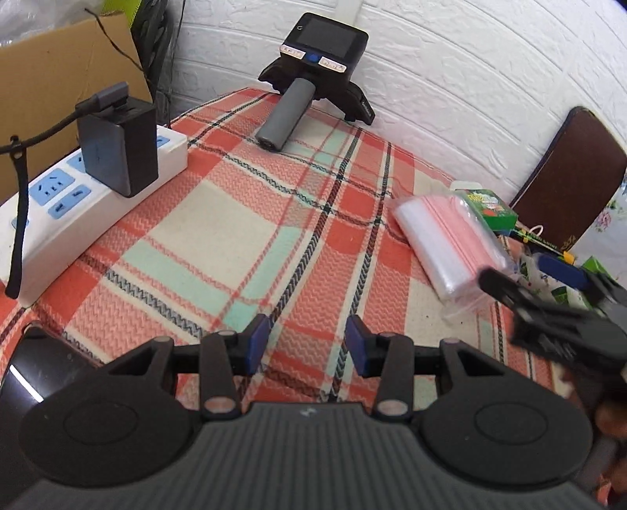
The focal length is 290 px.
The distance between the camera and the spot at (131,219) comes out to 18 cm.
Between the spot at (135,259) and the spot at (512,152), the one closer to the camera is the spot at (135,259).
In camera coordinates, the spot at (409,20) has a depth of 29 cm.
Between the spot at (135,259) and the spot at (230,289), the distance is 7 cm.
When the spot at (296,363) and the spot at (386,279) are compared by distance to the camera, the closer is the spot at (296,363).
